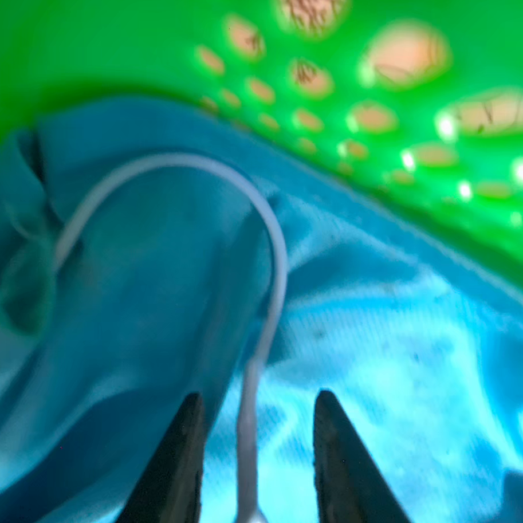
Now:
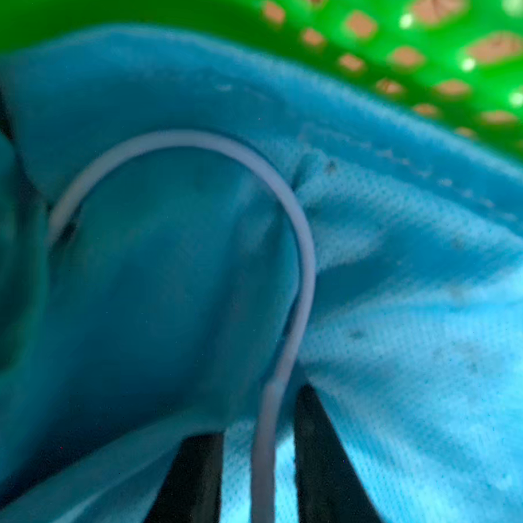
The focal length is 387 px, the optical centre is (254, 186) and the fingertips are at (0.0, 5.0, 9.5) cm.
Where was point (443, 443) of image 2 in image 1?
[393, 418]
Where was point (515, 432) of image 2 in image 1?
[454, 413]
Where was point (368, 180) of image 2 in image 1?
[313, 208]
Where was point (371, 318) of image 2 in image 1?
[329, 312]
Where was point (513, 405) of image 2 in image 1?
[451, 391]
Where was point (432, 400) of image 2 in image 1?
[382, 384]
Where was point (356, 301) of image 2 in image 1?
[315, 291]
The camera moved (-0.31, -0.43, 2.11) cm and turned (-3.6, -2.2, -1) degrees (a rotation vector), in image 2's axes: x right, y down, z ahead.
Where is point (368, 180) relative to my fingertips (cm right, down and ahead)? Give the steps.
In image 1: (313, 208)
Lens distortion: small
With the camera's turn undone = (313, 208) rotated by (3.6, 2.2, 1) degrees = (328, 185)
Shift in x = 328 − 368 = -40 px
Pixels from centre = 328 − 254 = 74 px
Depth = (focal length × move right − pixels from centre × move ahead) / shift = (387 × (-0.31) − 74 × 2.11) / (-40) = (-119.97 − 156.14) / (-40) = -276.11 / (-40) = 6.9 cm
Right of the camera = (x − centre x) × depth / focal length = (368 − 254) × 6.9 / 387 = 2.0 cm
Down from the camera = (y − centre y) × depth / focal length = (180 − 186) × 6.9 / 387 = -0.1 cm
Offset = (right, down, depth) − fingertips = (2.0, -0.1, 6.9) − (0.0, 5.0, 9.5) = (2.0, -5.1, -2.6) cm
Between the fingers? no
